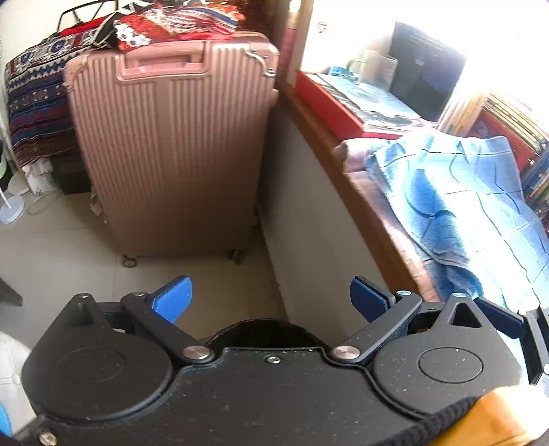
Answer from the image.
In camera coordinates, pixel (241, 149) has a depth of 0.62 metres.
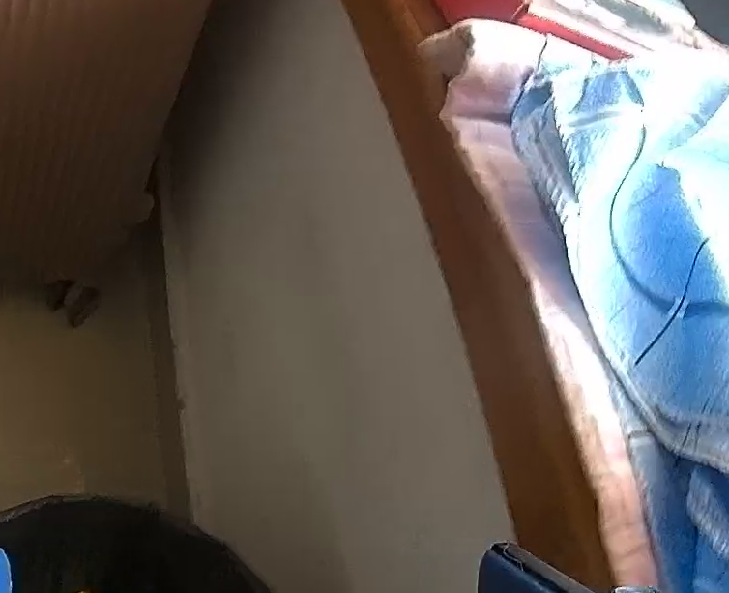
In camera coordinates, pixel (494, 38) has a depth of 0.32 metres.
